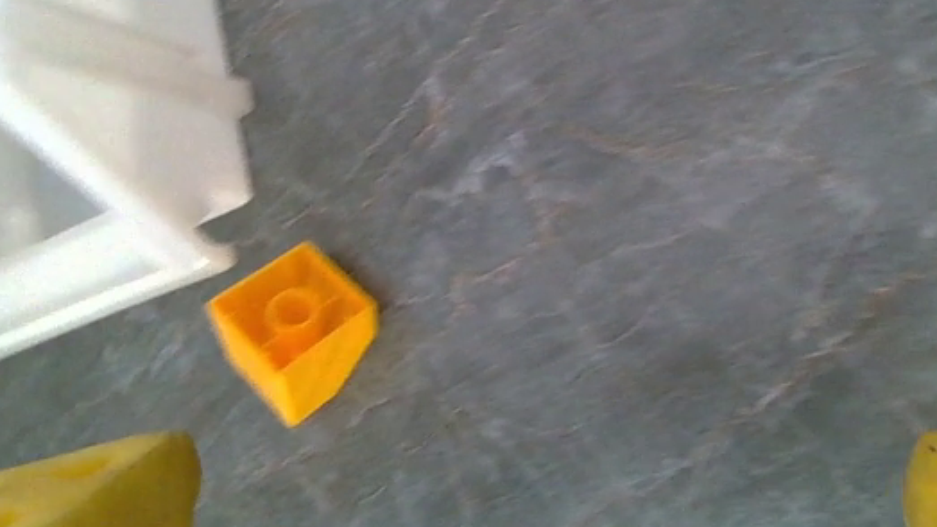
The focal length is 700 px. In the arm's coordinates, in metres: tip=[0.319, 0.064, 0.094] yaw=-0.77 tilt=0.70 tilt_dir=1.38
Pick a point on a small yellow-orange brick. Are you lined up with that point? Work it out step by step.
Small yellow-orange brick: pixel (296, 327)
Going straight down, the gripper lands at: (696, 389)
Gap right in the image ≈ -0.100 m
Gap up in the image ≈ 0.014 m
Image right, in the arm's axes = (cos(yaw), sin(yaw)) = (cos(-0.77), sin(-0.77)) = (0.718, -0.696)
Image up, in the arm's axes = (-sin(yaw), cos(yaw)) = (0.696, 0.718)
Move = gap right * image right + gap up * image up = -0.100 * (0.718, -0.696) + 0.014 * (0.696, 0.718) = (-0.062, 0.080) m
New position = tip + move = (0.319, 0.064) + (-0.062, 0.080) = (0.257, 0.144) m
Length of the move = sqrt((-0.062)^2 + 0.080^2) = 0.101 m
Lined up (within 0.02 m)? 0.101 >= 0.02, so no
